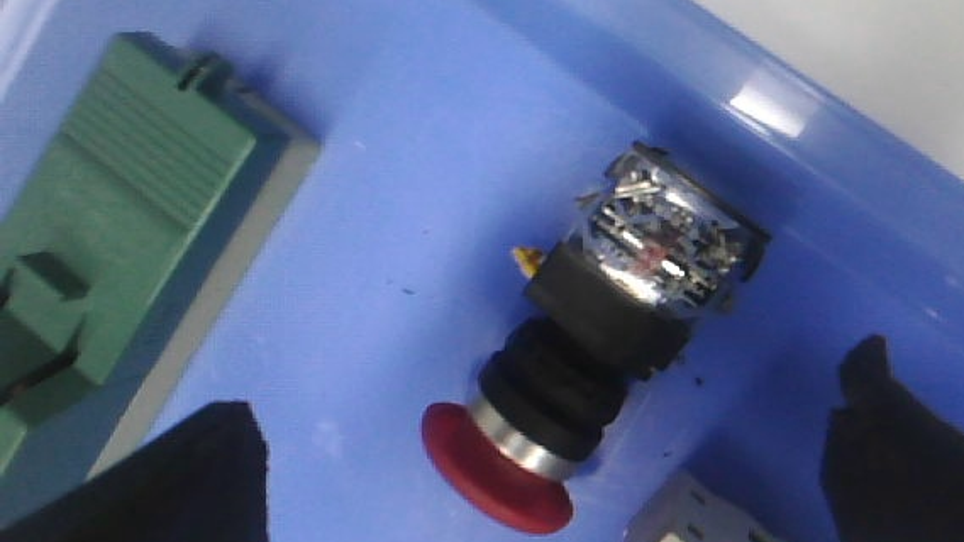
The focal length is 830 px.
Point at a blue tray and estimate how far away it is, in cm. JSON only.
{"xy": [468, 49], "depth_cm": 20.3}
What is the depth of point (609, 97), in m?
0.194
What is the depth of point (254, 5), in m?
0.214
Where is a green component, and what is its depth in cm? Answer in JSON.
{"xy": [160, 156], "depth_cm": 18.9}
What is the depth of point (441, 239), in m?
0.208
